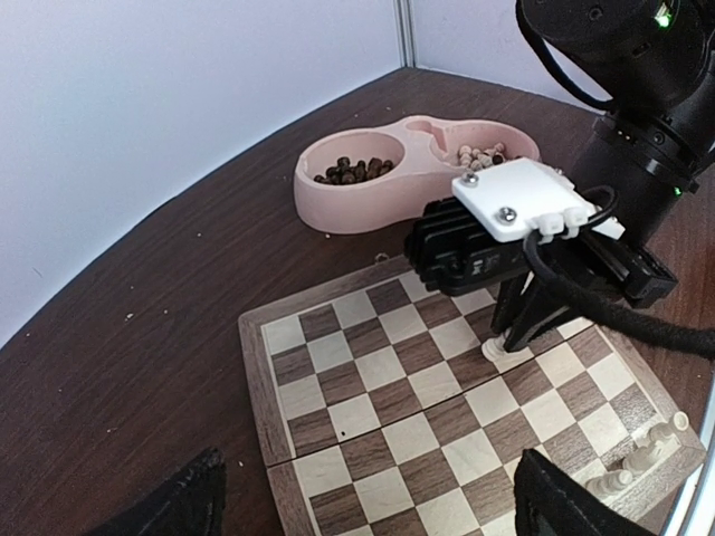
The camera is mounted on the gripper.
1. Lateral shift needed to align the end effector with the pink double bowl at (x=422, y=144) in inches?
Right by 2.3 inches.
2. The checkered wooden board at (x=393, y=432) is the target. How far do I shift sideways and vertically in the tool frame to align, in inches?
Right by 0.6 inches / down by 4.1 inches.
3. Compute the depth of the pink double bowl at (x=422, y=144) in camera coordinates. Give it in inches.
16.4 inches.
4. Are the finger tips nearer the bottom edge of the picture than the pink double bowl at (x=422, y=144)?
Yes.
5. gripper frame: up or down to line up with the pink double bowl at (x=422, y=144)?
Up.
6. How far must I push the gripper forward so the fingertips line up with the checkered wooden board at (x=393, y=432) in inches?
4.4 inches.
